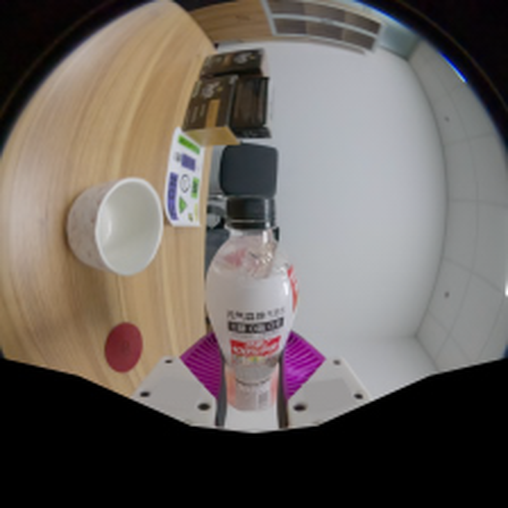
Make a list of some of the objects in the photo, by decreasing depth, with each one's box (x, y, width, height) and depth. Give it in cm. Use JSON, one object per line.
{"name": "black office chair", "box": [204, 143, 75, 129], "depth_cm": 124.0}
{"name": "white card", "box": [166, 127, 38, 100], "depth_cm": 36.7}
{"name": "black cardboard box", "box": [181, 75, 59, 70], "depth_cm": 30.8}
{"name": "red round coaster", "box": [104, 322, 39, 50], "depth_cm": 22.8}
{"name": "white cup", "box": [66, 177, 97, 100], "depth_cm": 19.9}

